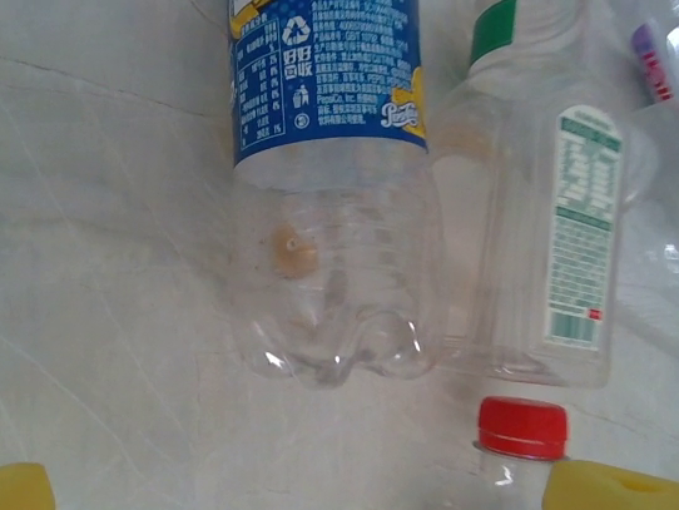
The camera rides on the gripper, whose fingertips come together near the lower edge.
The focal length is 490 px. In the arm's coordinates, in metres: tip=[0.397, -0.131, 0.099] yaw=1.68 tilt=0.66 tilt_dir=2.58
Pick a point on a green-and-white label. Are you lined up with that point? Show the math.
Green-and-white label: at (589, 137)
Going straight down, the gripper lands at: (194, 418)
Offset right in the image ≈ 0.110 m
Offset up in the image ≈ 0.089 m
Image right, in the arm's axes = (cos(yaw), sin(yaw)) = (cos(1.68), sin(1.68)) = (-0.109, 0.994)
Image up, in the arm's axes = (-sin(yaw), cos(yaw)) = (-0.994, -0.109)
Move = offset right × image right + offset up × image up = 0.110 × (-0.109, 0.994) + 0.089 × (-0.994, -0.109) = (-0.100, 0.100) m
New position = tip + move = (0.397, -0.131) + (-0.100, 0.100) = (0.297, -0.031) m
Length of the move = √((-0.100)² + 0.100²) = 0.141 m
Lined up (within 0.02 m)? 0.141 ≥ 0.02, so no
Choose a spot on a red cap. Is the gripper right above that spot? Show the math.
Red cap: at (516, 426)
Going straight down, the gripper lands at: (194, 418)
Offset right in the image ≈ 0.102 m
Offset up in the image ≈ -0.005 m
Image right, in the arm's axes = (cos(yaw), sin(yaw)) = (cos(1.68), sin(1.68)) = (-0.109, 0.994)
Image up, in the arm's axes = (-sin(yaw), cos(yaw)) = (-0.994, -0.109)
Move = offset right × image right + offset up × image up = 0.102 × (-0.109, 0.994) + (-0.005) × (-0.994, -0.109) = (-0.006, 0.102) m
New position = tip + move = (0.397, -0.131) + (-0.006, 0.102) = (0.391, -0.029) m
Length of the move = √((-0.006)² + 0.102²) = 0.102 m
Lined up (within 0.02 m)? 0.102 ≥ 0.02, so no
